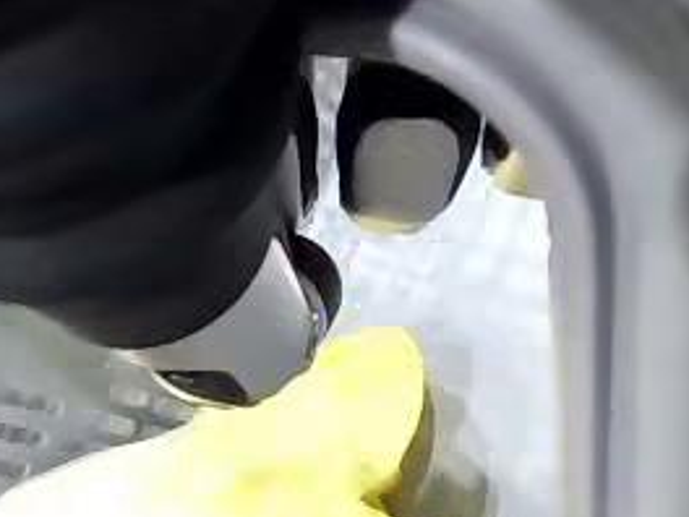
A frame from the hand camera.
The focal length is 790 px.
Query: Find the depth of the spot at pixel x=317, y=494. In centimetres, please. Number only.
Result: 29.1
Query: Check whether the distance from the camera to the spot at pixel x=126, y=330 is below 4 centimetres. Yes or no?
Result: no
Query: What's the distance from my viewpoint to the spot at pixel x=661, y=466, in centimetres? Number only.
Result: 8.2
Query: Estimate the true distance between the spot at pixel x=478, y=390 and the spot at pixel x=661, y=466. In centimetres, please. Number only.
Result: 28.3
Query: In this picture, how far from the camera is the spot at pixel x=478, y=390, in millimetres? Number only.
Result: 361
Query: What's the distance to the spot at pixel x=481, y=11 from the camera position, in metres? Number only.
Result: 0.063
